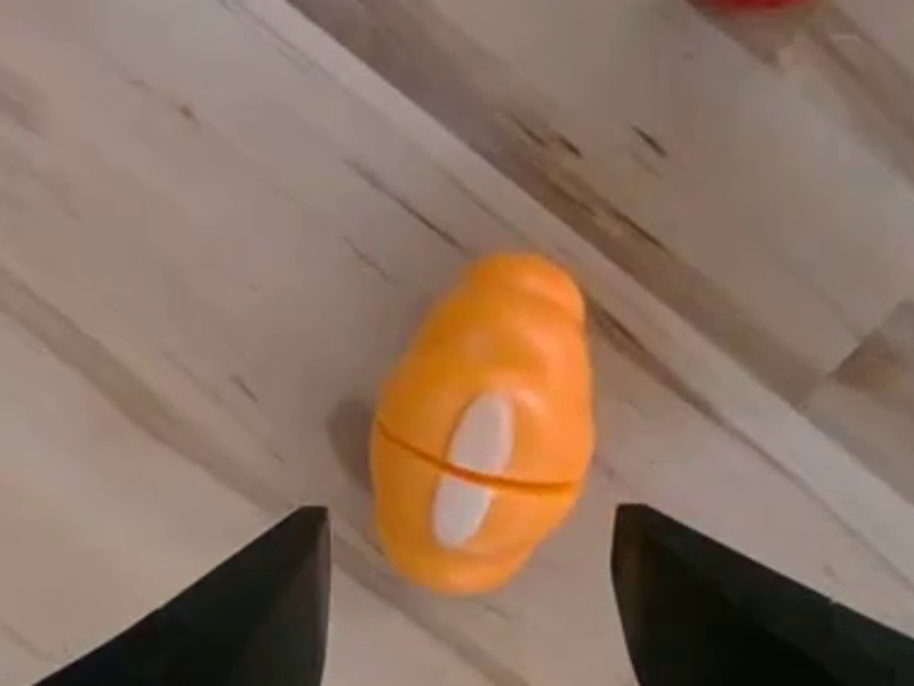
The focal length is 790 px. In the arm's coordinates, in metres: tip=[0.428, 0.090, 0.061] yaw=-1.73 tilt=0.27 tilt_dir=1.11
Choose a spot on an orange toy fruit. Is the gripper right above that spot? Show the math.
Orange toy fruit: pixel (484, 434)
Spot straight below the gripper: (515, 455)
Error right in the image ≈ -0.006 m
Error up in the image ≈ 0.004 m
Image right, in the arm's axes = (cos(yaw), sin(yaw)) = (cos(-1.73), sin(-1.73)) = (-0.159, -0.987)
Image up, in the arm's axes = (-sin(yaw), cos(yaw)) = (0.987, -0.159)
Move = error right * image right + error up * image up = -0.006 * (-0.159, -0.987) + 0.004 * (0.987, -0.159) = (0.005, 0.005) m
Target = tip + move = (0.428, 0.090) + (0.005, 0.005) = (0.433, 0.095) m
Length of the move = sqrt(0.005^2 + 0.005^2) = 0.007 m
Lined up (within 0.02 m)? 0.007 < 0.02, so yes
